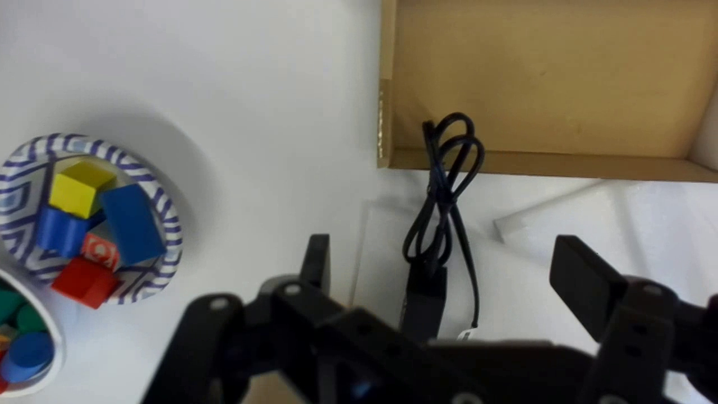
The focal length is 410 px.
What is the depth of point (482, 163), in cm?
26.4
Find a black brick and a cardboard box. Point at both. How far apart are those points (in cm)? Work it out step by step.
Black brick: at (424, 298), depth ≈ 28.3 cm
Cardboard box: at (549, 84), depth ≈ 28.4 cm
Difference across the image ≈ 17.1 cm
Depth difference = 28.4 - 28.3 = 0.1 cm
Distance = √(difference across the image² + depth difference²) = √(17.1² + 0.1²) = 17.1 cm
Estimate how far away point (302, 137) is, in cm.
31.8
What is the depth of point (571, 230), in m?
0.321
